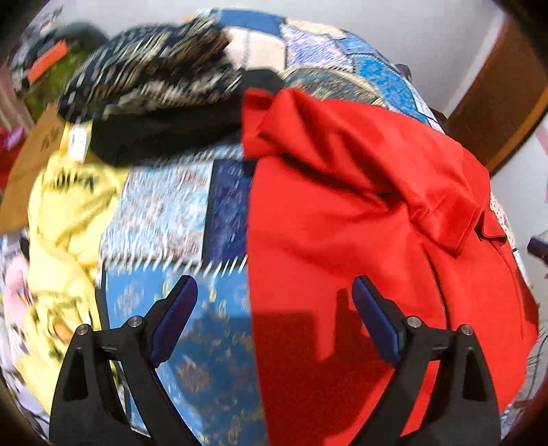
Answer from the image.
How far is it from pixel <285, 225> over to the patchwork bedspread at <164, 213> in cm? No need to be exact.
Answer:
13cm
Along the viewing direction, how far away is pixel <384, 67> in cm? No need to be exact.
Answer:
42cm
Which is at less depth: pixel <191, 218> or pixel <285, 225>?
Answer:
pixel <285, 225>
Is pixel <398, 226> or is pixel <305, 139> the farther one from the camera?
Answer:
pixel <305, 139>
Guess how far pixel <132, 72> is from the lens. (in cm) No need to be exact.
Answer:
14cm
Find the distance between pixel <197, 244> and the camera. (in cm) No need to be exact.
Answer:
19cm
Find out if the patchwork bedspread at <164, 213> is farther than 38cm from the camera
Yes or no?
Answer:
no
